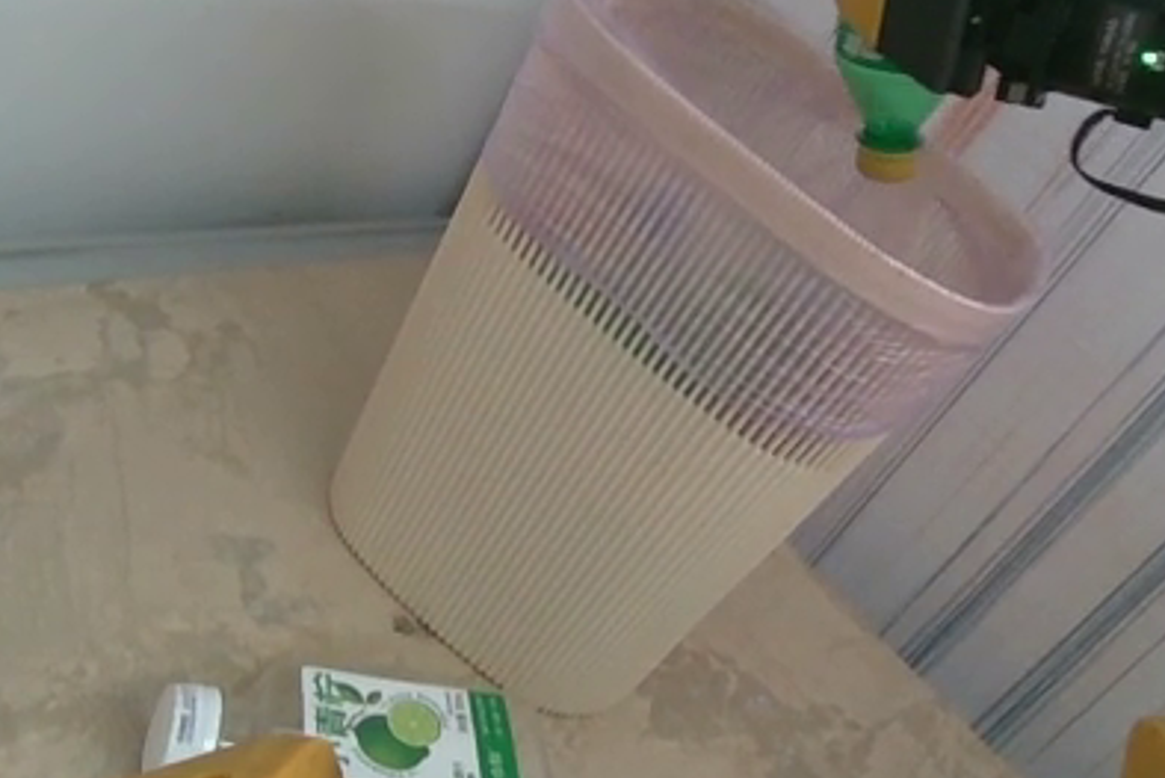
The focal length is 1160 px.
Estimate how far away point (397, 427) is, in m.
0.542
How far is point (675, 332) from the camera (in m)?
0.460
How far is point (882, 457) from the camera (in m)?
0.863
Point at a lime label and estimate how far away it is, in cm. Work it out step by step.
Location: (406, 738)
Edges: (308, 732), (510, 732)
Size in the image = 510 − 308 = 202 px
Actual size ≈ 8.7 cm
Depth = focal length × actual size ÷ size in the image = 1160 × 8.7 ÷ 202 = 50.0 cm
